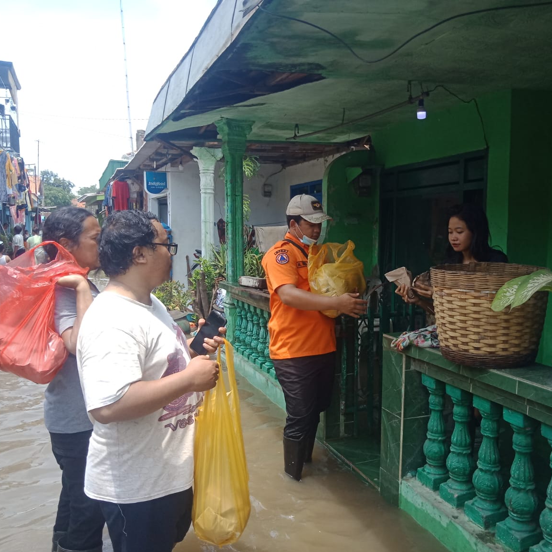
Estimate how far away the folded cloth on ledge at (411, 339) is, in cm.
296.9
